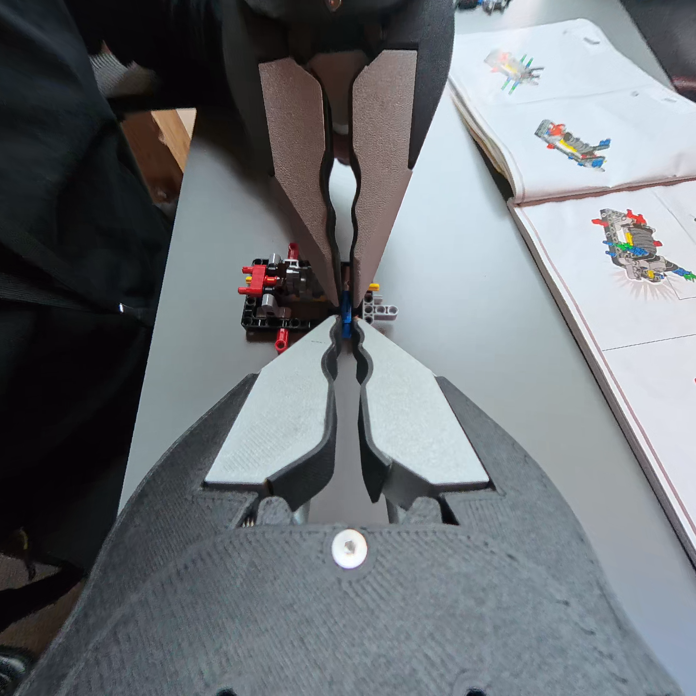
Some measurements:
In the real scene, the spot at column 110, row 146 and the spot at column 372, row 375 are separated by 11 inches, point to point.
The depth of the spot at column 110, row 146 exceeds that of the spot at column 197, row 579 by 7 inches.
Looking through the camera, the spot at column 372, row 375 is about 4 inches away.
